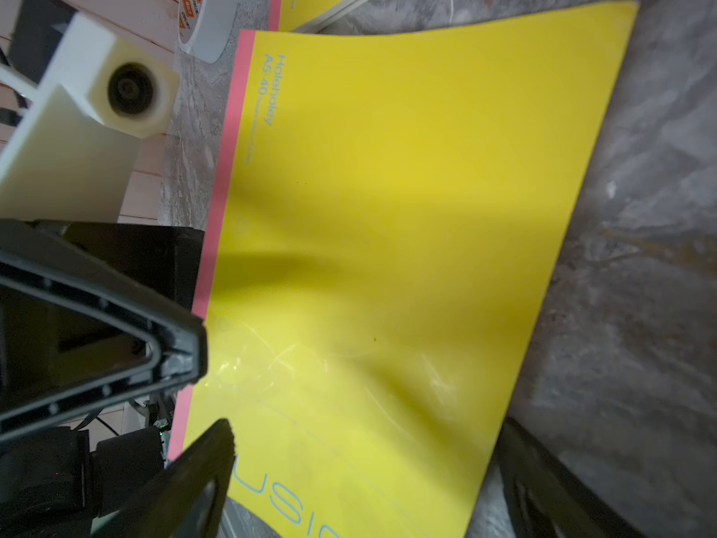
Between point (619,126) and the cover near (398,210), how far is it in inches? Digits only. 2.5
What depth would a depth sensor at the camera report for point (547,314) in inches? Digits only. 3.5
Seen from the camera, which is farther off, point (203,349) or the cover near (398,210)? cover near (398,210)
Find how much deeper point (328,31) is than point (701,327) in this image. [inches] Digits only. 3.8
